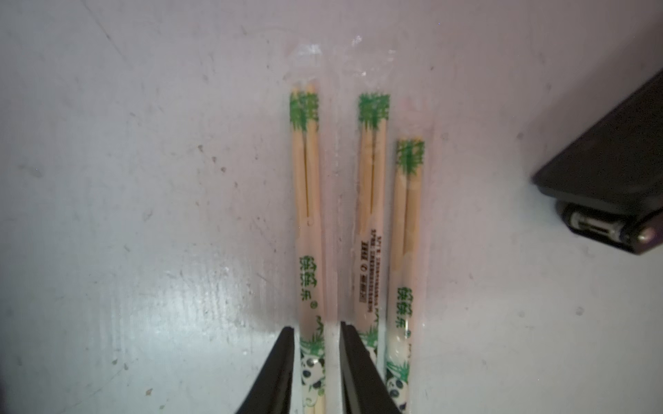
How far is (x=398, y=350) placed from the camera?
0.109 m

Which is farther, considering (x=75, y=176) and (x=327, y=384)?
(x=327, y=384)

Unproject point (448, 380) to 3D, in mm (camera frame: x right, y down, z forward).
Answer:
(66, 86, 122)

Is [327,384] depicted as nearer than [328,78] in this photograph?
No

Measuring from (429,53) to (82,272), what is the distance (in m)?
0.162

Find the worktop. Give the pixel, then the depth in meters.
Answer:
[144, 215], 0.091 meters

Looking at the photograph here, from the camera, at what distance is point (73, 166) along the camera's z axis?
3.38 inches

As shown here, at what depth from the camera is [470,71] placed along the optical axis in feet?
0.319

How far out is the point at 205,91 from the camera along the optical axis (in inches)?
3.44

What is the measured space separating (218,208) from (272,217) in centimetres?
2.2

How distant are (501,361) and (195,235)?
16.4cm

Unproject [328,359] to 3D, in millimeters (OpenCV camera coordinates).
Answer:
(3, 69, 111)

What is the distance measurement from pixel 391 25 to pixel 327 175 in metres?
0.060

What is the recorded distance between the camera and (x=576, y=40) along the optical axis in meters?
0.100

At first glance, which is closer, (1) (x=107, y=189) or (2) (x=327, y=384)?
(1) (x=107, y=189)

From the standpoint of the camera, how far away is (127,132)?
0.284 feet

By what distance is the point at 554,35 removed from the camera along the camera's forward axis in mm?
98

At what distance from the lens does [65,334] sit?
0.315 feet
